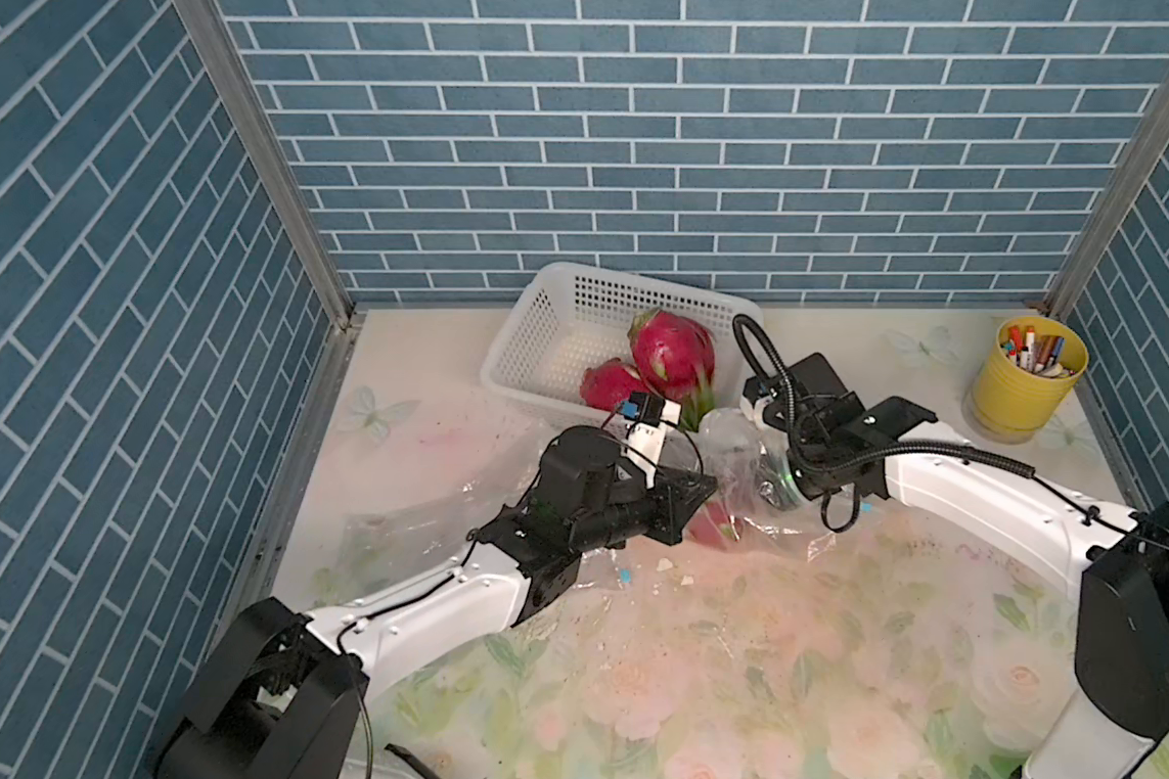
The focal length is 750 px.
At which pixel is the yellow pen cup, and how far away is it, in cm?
(1030, 364), 102.8 cm
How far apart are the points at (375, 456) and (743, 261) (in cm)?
62.3
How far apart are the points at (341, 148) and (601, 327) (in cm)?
44.4
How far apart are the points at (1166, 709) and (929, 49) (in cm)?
77.0
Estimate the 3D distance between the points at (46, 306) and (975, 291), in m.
1.217
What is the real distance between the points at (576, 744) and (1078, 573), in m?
0.564
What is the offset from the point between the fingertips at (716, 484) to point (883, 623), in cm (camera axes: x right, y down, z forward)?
20.5, 17.9, 8.0
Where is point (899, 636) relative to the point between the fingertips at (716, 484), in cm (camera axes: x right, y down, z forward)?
22.2, 19.1, 7.0
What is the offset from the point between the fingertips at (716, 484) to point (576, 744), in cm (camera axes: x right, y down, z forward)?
-15.2, 28.2, -0.7
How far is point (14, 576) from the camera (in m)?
0.644
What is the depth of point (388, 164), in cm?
106.4
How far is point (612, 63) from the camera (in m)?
0.947
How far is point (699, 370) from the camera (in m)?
0.997
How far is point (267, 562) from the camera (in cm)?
97.2
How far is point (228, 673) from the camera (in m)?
0.447
